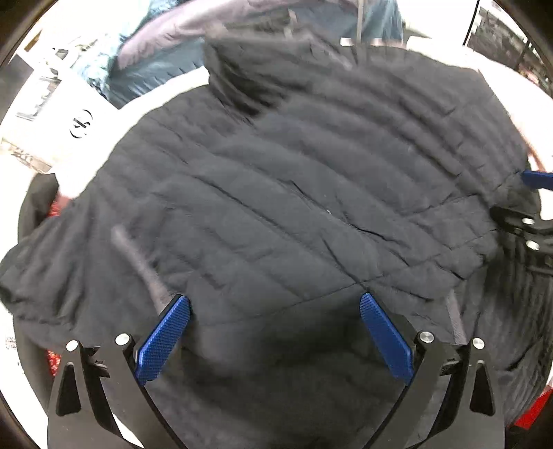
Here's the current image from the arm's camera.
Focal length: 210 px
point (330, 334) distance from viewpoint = 0.103 m
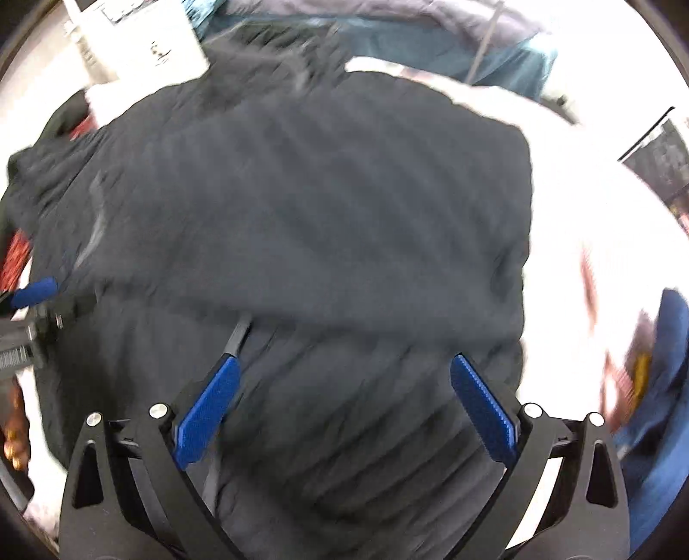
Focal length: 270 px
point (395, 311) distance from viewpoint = 0.164 m
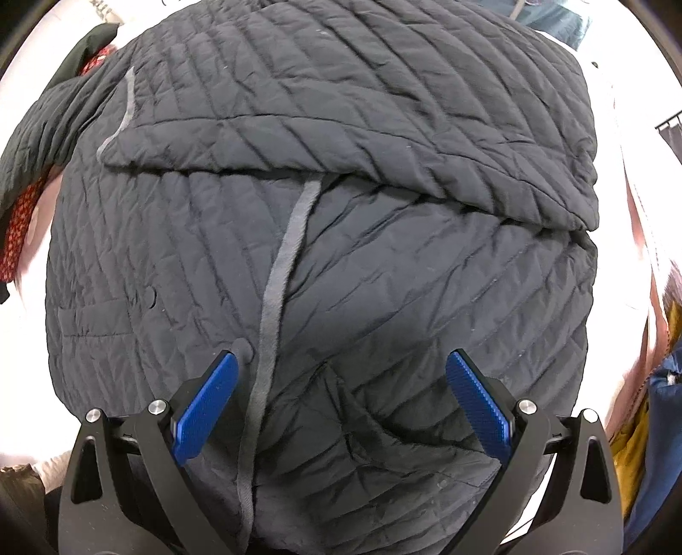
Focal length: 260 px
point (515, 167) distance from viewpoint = 0.252 m
